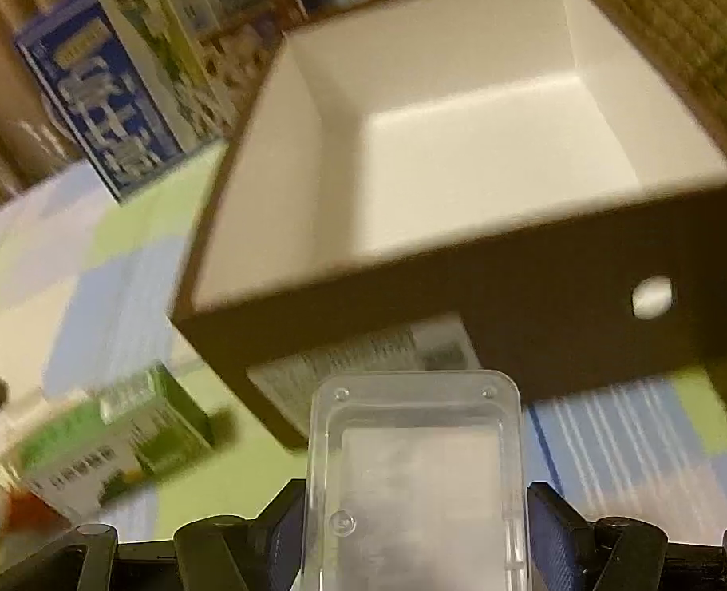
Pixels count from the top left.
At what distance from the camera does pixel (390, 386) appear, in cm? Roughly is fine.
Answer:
14 centimetres.
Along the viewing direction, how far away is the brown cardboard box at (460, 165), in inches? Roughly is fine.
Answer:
18 inches.
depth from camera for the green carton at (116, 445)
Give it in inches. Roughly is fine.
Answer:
13 inches.
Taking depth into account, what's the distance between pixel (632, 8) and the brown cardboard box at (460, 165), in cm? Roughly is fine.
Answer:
39 centimetres.
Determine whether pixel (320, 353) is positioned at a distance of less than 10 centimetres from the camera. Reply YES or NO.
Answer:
NO.
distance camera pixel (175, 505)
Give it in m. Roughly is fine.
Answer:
0.33 metres.
